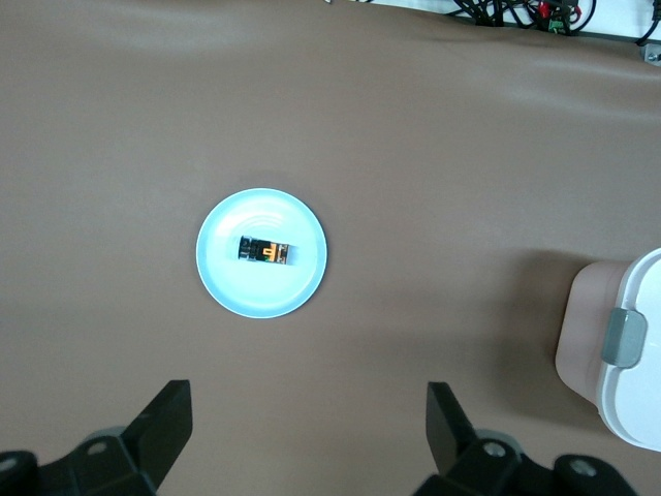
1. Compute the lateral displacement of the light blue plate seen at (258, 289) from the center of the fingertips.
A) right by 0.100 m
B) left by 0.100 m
B) left by 0.100 m
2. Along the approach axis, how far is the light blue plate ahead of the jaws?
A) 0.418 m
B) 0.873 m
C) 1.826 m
A) 0.418 m
